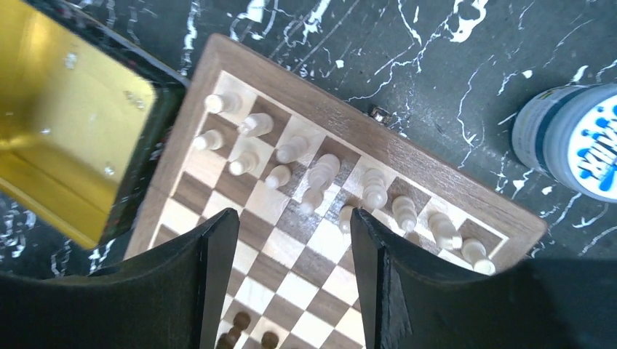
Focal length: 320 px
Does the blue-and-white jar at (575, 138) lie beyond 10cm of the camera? yes
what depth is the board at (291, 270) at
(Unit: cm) 27.4cm
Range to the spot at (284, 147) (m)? 0.238m
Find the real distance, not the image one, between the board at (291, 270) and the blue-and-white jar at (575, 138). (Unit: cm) 21.7cm
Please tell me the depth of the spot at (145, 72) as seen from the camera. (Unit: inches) 9.2in
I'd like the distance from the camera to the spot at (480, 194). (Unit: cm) 22.9cm
